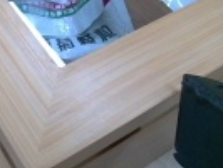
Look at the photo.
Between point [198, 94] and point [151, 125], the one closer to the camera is point [198, 94].
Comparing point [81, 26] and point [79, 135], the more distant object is point [81, 26].
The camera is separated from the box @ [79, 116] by 3.9 inches.
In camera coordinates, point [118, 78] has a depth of 4.3 inches.
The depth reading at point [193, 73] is 4.4 inches.
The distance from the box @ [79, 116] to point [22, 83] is 0.7 inches.
